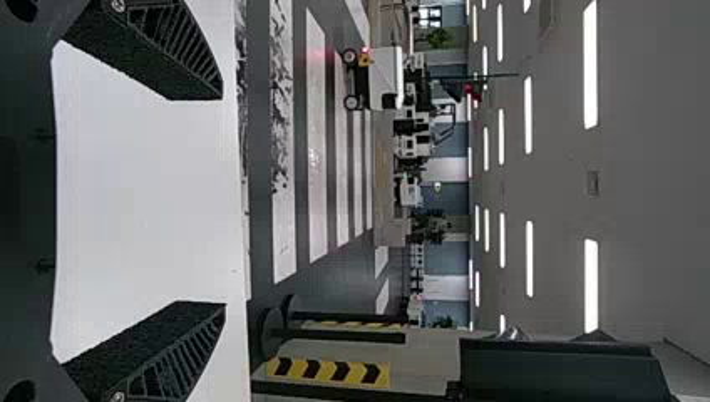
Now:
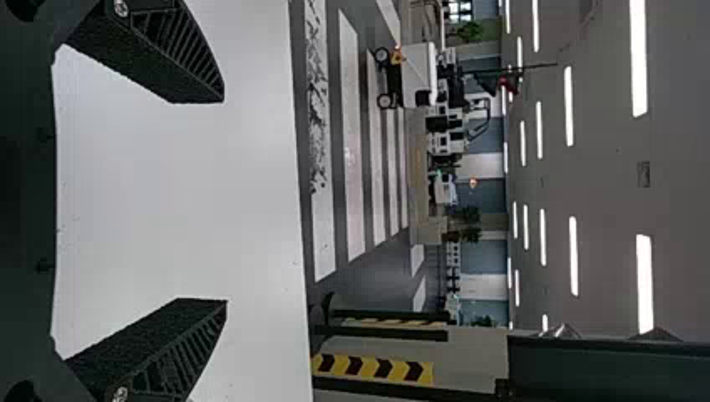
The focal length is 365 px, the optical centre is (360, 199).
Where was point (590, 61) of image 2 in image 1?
[548, 73]
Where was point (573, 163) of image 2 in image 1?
[531, 169]
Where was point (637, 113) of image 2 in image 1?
[588, 125]
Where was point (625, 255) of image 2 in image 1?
[576, 259]
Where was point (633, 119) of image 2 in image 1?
[584, 131]
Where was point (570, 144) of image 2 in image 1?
[528, 152]
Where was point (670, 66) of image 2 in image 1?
[617, 82]
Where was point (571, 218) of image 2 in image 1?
[528, 222]
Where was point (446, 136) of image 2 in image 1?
[412, 139]
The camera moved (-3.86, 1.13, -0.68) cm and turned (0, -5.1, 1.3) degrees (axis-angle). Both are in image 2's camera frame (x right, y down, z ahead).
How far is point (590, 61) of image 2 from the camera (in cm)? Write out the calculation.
In image 1: (548, 73)
Lens distortion: small
Corrected for the turn = (548, 73) rotated by (0, 5.1, -1.3) degrees = (588, 62)
Parallax in x = 588 - 590 = -2 px, too small to triangulate
Depth by eye ≈ 479.7 cm
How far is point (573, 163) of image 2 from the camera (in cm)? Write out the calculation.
In image 1: (531, 169)
Lens distortion: small
Corrected for the turn = (531, 169) rotated by (0, 5.1, -1.3) degrees = (572, 163)
Parallax in x = 572 - 573 = -1 px, too small to triangulate
Depth by eye ≈ 568.6 cm
